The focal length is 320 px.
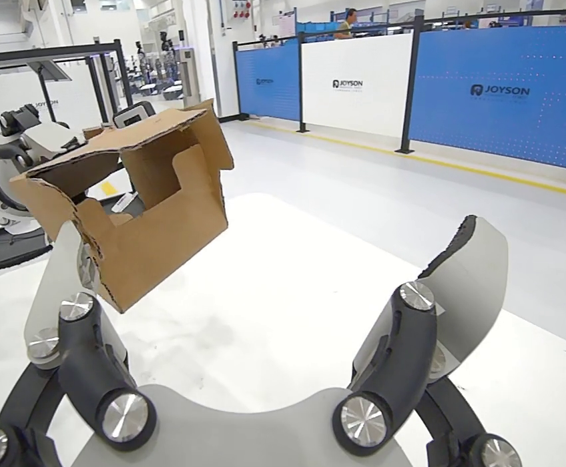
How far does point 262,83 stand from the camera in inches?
144.48

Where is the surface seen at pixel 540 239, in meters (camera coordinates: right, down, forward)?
(1.287, 0.037, 1.681)

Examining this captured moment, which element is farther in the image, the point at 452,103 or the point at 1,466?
the point at 452,103

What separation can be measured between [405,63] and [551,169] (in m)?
1.303

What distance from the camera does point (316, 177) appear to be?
248.2cm

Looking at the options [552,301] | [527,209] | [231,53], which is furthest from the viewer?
[231,53]

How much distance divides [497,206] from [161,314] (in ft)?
6.943

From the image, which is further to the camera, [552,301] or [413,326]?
[552,301]

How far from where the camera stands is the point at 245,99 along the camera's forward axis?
397.1cm

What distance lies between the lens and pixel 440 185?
7.445 feet

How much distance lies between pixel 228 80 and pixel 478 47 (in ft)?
9.202

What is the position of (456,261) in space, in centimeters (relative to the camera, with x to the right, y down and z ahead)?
(4.4, 0.8, 8.7)

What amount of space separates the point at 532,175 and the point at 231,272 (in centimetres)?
258.0

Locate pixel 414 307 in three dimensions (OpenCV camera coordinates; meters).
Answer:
(0.030, 0.018, 0.080)

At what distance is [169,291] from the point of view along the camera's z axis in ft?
1.570

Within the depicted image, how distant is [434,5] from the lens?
4.449 m

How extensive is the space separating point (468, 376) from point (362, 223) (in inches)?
61.54

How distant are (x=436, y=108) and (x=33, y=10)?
20.693ft

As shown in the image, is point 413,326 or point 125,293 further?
point 125,293

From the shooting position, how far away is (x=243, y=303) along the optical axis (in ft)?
1.482

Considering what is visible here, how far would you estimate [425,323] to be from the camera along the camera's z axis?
0.076 metres

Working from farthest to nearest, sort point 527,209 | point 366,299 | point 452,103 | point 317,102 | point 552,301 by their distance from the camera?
point 317,102, point 452,103, point 527,209, point 552,301, point 366,299

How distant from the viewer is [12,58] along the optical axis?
0.965 meters
